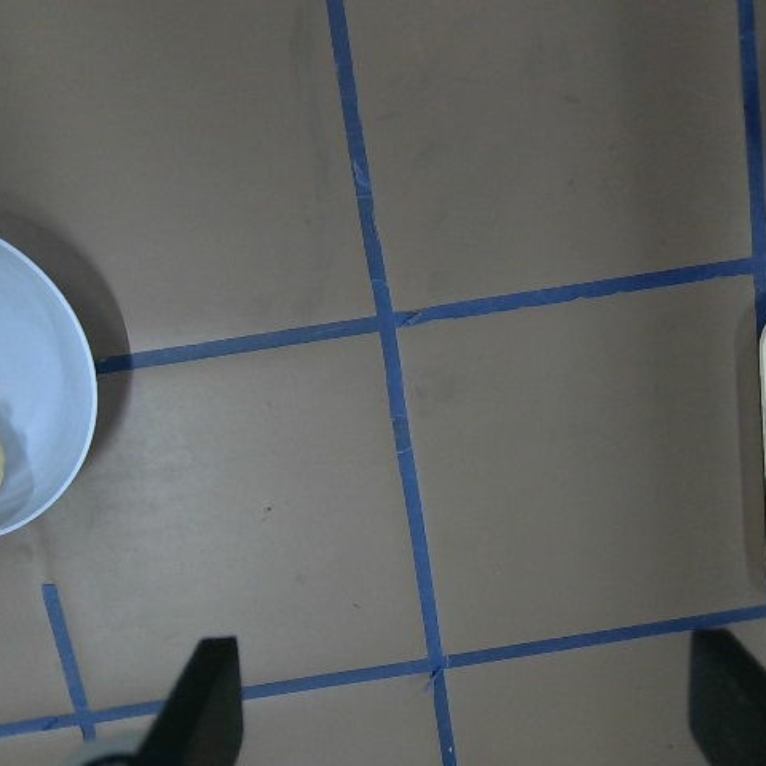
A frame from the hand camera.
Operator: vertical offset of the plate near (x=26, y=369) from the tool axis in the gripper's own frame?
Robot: Up: 1.3 inches
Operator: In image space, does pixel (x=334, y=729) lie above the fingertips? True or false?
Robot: False
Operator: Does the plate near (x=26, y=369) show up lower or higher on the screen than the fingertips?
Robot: Higher
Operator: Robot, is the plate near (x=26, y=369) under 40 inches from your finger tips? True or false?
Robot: True
